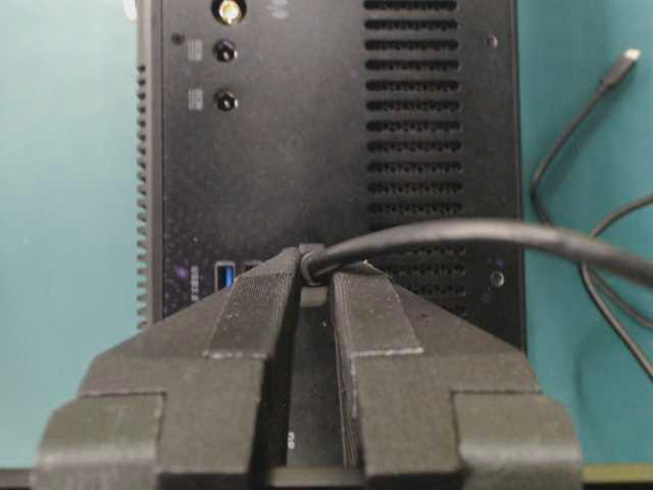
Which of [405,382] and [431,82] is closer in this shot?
[405,382]

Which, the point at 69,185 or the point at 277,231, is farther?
the point at 69,185

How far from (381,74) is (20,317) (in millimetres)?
248

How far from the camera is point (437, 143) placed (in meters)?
0.197

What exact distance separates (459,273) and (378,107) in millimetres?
55

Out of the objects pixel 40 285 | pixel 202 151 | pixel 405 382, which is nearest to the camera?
pixel 405 382

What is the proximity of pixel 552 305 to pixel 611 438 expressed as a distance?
8.3cm

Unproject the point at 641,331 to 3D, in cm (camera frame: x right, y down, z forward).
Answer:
(17.7, 4.2, 36.8)

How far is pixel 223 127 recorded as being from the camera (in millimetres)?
190

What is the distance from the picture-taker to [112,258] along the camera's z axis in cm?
35.0

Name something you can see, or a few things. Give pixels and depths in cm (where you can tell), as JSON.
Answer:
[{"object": "cable", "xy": [490, 237]}, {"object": "PC box", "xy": [409, 101], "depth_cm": 19.6}]

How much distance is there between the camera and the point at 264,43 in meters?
0.192

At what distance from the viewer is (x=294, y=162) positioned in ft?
0.630

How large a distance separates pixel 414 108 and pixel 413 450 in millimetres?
139

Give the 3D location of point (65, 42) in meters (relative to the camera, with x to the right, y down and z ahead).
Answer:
(-0.137, -0.113, 0.352)

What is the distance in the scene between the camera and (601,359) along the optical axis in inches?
14.70

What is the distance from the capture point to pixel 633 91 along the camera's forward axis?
0.376m

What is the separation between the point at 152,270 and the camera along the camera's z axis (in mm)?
189
